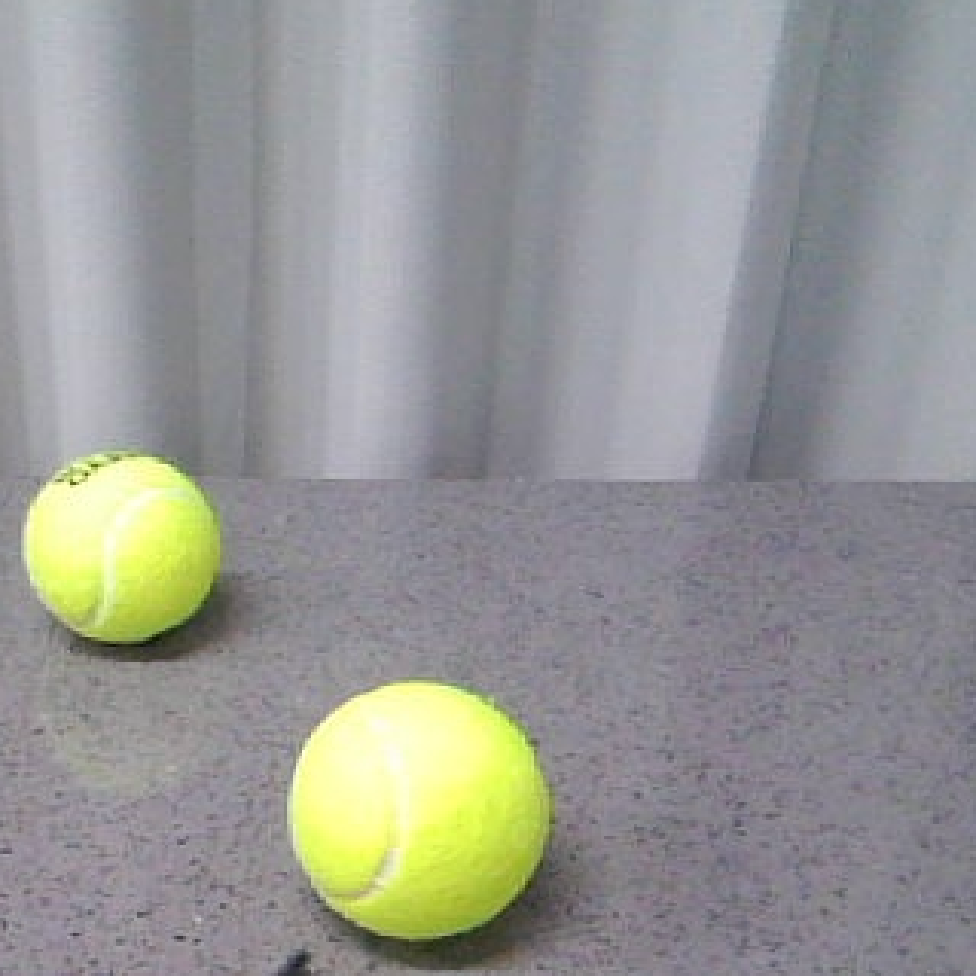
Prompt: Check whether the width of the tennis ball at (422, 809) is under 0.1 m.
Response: Yes

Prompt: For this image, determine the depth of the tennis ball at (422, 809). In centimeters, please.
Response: 36.2

